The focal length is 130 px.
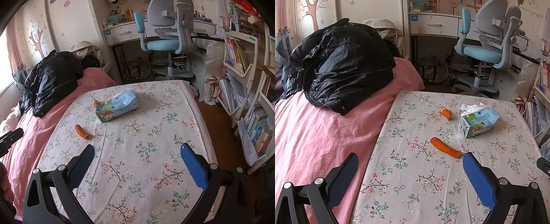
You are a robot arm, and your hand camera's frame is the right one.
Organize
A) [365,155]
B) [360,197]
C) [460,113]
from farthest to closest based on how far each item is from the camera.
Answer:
[460,113]
[365,155]
[360,197]

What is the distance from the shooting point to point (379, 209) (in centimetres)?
18.0

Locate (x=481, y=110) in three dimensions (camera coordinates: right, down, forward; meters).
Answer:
(0.202, -0.007, 0.344)

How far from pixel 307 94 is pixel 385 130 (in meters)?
0.404

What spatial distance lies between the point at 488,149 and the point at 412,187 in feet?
0.692

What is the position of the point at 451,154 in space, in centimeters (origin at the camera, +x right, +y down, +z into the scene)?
(8.7, 9.3, 27.2)

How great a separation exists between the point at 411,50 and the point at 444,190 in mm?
1145

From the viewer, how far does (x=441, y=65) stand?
1435 mm

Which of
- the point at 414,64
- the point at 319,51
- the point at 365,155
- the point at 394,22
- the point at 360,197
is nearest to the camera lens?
the point at 360,197

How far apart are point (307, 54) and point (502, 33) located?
3.733ft

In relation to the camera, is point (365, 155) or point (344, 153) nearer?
point (344, 153)

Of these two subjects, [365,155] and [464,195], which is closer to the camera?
[464,195]

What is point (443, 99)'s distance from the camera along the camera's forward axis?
0.451 m

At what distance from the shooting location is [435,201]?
19.5 centimetres

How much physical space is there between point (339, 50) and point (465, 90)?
106.0cm

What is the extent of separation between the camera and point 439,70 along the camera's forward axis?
1382mm

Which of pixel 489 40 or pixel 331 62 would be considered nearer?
pixel 331 62

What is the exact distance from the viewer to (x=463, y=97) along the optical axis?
458 millimetres

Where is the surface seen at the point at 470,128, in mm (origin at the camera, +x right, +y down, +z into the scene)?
(143, 40, 293)

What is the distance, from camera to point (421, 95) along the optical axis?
46.8 cm

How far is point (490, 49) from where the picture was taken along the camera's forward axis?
2.220 ft

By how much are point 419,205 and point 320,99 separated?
1.436 ft

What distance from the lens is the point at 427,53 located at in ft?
5.016
